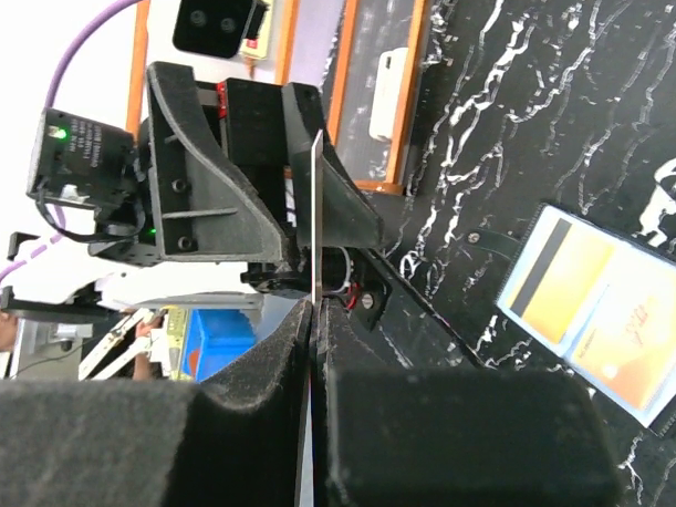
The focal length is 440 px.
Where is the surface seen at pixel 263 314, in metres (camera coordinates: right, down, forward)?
(-0.154, 0.128, 0.904)

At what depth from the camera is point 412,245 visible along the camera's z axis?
19.62 inches

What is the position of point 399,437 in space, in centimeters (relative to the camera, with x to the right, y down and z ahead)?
(0.5, 1.5, 3.4)

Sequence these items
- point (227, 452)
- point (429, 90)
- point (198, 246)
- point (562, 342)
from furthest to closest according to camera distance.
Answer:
point (429, 90), point (562, 342), point (198, 246), point (227, 452)

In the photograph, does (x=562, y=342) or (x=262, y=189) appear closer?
(x=262, y=189)

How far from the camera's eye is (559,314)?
32.4cm

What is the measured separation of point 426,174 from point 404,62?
129 mm

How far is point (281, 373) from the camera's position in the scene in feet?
0.26

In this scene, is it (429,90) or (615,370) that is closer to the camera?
(615,370)

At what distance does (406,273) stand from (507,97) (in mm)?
211

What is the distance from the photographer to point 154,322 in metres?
1.46

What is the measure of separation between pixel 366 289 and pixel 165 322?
1000 mm

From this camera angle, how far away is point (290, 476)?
0.259 ft

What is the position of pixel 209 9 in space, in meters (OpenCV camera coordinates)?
(-0.072, -0.137, 0.243)

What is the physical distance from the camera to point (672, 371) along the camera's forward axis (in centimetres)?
25.6

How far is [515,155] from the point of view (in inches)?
15.08

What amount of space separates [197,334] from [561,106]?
0.84 m

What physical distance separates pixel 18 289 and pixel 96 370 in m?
1.16

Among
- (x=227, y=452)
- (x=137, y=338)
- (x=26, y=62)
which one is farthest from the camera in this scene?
(x=137, y=338)

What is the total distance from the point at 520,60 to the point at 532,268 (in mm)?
188

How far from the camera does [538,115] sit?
0.36 metres

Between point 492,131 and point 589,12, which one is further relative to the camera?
point 492,131

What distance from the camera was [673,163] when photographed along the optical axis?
0.28m
